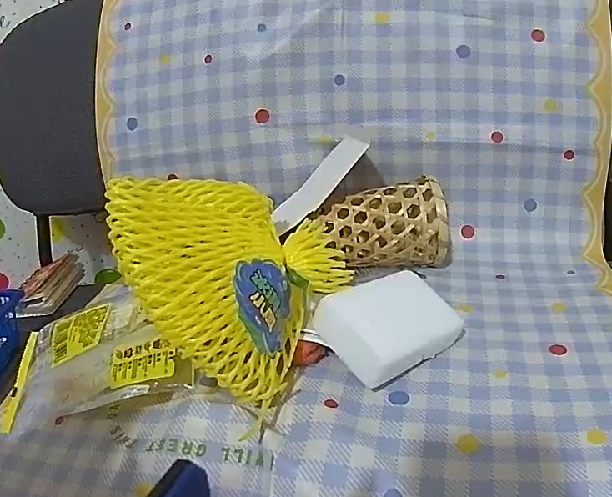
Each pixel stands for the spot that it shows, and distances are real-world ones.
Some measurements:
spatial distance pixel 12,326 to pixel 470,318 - 18.1 inches.
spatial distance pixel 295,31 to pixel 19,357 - 17.2 inches.
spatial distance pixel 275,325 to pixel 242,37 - 13.3 inches.
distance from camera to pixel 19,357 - 18.6 inches.
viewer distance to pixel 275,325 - 13.0 inches.
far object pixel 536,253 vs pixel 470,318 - Pixel 536,253.
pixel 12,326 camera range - 18.6 inches.
